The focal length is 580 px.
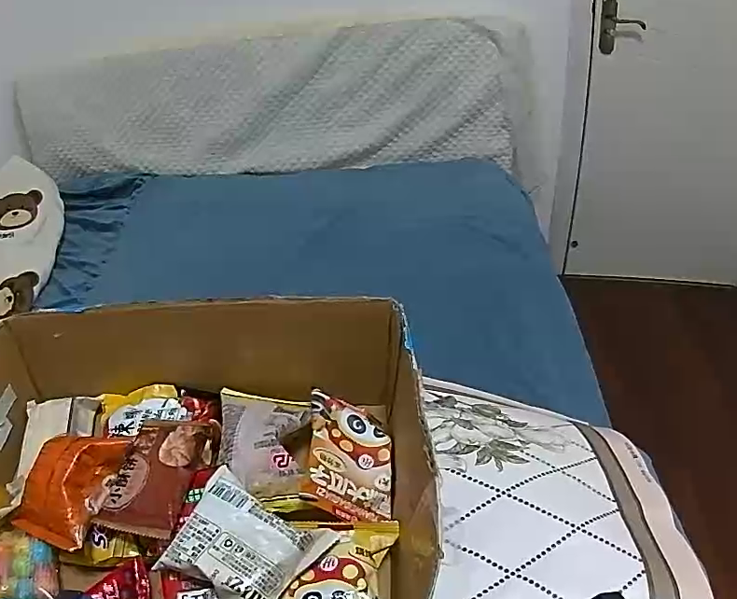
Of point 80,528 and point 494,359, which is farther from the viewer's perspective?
point 494,359

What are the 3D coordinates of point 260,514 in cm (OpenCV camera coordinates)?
(-6.3, 12.3, 31.3)

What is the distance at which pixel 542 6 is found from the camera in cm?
146.9

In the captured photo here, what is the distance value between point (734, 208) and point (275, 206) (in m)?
1.611

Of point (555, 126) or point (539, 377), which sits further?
point (555, 126)

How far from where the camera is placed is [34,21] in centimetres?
142.5

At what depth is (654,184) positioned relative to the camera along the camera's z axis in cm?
178.3

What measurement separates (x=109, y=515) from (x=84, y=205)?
145.6 centimetres

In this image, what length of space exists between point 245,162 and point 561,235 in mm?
1062

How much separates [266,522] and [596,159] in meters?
1.753

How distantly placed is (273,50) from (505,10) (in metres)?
0.658

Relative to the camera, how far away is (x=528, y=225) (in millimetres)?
1368

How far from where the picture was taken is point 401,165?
5.356 feet

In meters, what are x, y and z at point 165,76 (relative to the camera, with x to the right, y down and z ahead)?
(-0.572, -0.683, 1.540)

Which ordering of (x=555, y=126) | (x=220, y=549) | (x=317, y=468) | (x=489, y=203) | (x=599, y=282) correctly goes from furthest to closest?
(x=599, y=282) → (x=555, y=126) → (x=489, y=203) → (x=317, y=468) → (x=220, y=549)

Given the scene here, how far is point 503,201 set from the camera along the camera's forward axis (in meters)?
1.454

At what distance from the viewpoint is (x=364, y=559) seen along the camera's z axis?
31.3cm

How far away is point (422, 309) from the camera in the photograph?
110.3 centimetres

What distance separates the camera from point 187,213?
4.822 feet

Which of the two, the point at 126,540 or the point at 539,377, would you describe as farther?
the point at 539,377

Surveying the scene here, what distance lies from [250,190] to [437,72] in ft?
2.031

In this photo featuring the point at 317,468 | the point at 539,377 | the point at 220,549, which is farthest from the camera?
the point at 539,377

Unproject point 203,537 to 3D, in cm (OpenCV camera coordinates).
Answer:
(-9.5, 13.5, 30.1)
